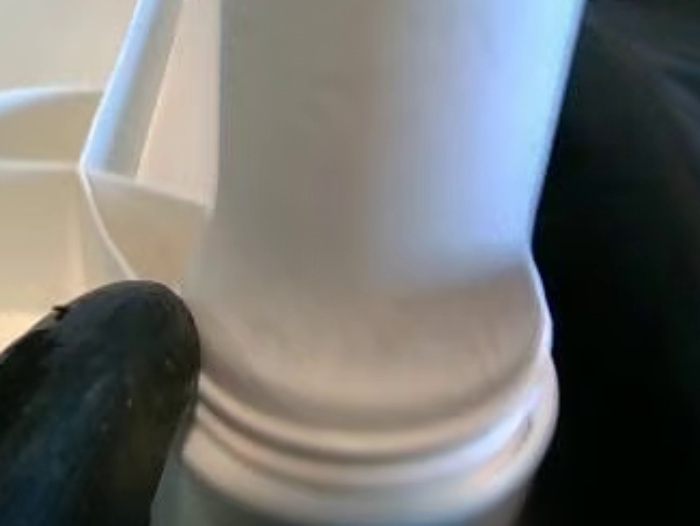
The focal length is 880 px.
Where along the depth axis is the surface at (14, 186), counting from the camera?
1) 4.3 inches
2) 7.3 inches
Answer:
1
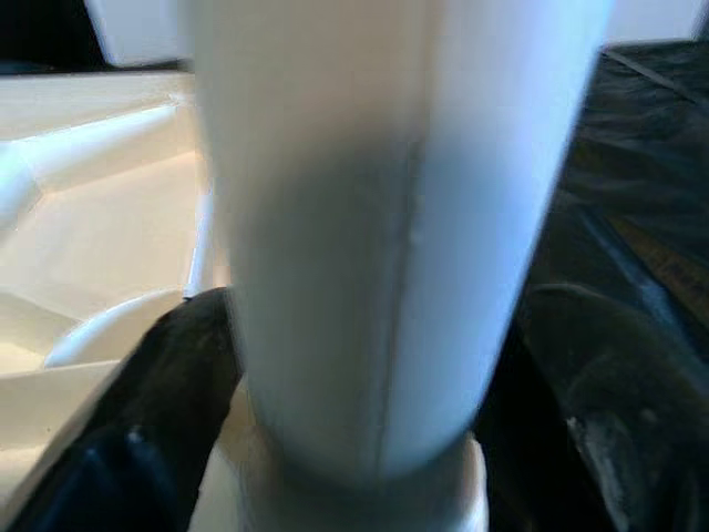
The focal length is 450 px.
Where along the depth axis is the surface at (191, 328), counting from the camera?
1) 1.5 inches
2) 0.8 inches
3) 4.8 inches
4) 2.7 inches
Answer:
4
